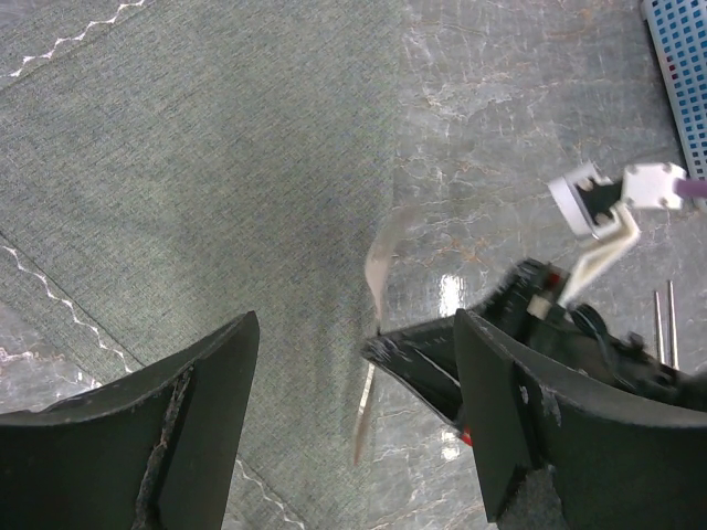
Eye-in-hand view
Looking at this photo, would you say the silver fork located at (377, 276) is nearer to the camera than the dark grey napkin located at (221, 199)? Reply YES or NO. NO
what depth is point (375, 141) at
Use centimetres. ~36.2 cm
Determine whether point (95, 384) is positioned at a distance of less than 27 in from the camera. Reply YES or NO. YES
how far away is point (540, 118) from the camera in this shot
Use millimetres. ~438 mm
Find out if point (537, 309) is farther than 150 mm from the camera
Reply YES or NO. YES
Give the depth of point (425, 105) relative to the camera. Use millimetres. ~383 mm
